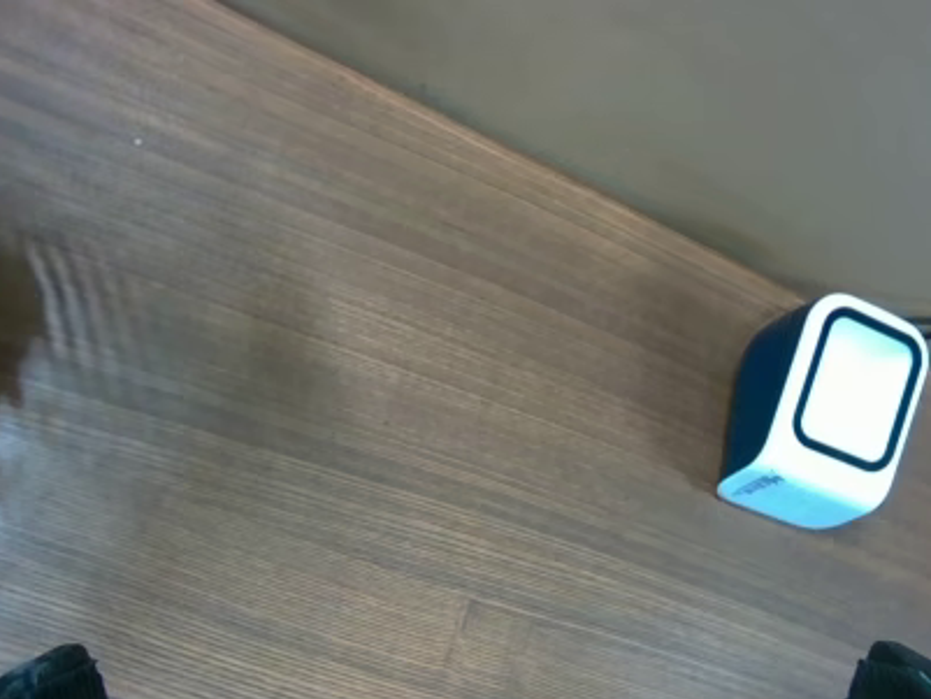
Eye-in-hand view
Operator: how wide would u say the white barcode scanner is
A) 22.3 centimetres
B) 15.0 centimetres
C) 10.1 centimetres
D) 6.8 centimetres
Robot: C) 10.1 centimetres
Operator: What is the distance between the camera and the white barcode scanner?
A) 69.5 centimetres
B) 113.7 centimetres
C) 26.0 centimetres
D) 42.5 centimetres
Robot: D) 42.5 centimetres
